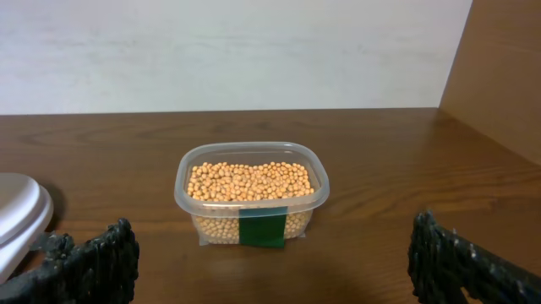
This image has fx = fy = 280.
Q: From the jaws, how far left or right is the green label?
A: 0.9 cm left
Q: From the fingertips, how far forward (along the gripper axis) is the white scale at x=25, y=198?
[1] 17.3 cm [2] 63.3 cm [3] 33.1 cm
A: 1
Q: Is the white scale to the gripper's left or to its right?
[1] right [2] left
A: 2
Q: if the hand moves 30 cm straight ahead, does it still fall short of the green label
[1] Yes [2] No
A: 2
